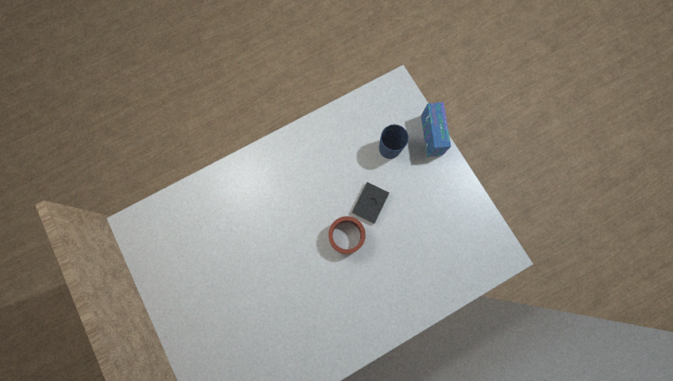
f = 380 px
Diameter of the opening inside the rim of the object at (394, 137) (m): 0.071
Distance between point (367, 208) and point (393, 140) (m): 0.214
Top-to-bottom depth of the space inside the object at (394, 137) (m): 0.087
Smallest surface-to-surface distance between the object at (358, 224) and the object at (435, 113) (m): 0.275
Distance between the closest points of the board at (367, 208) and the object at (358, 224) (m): 0.015
